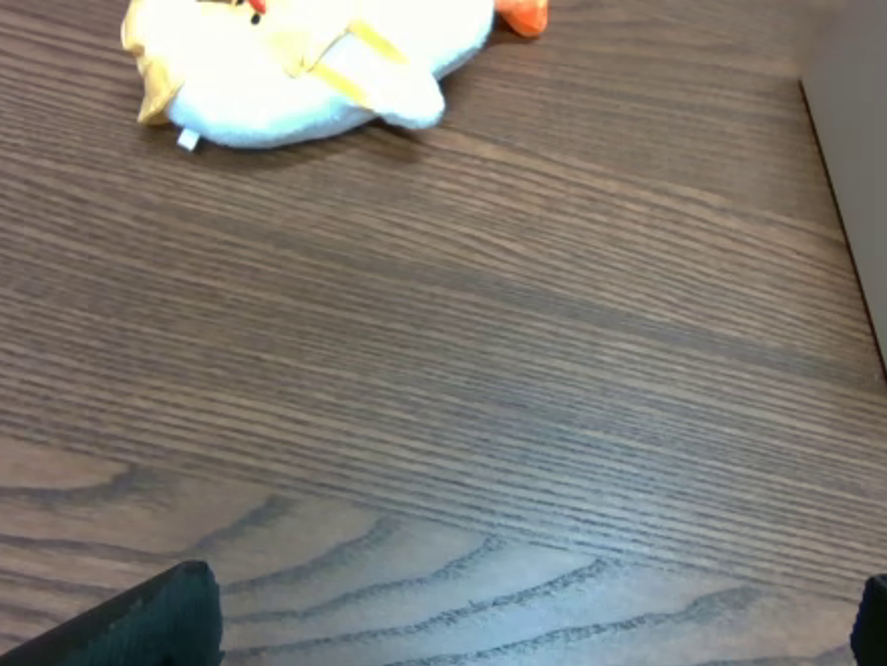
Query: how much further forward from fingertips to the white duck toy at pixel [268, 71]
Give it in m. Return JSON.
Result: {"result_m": 0.163}
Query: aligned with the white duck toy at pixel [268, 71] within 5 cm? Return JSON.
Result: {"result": false}
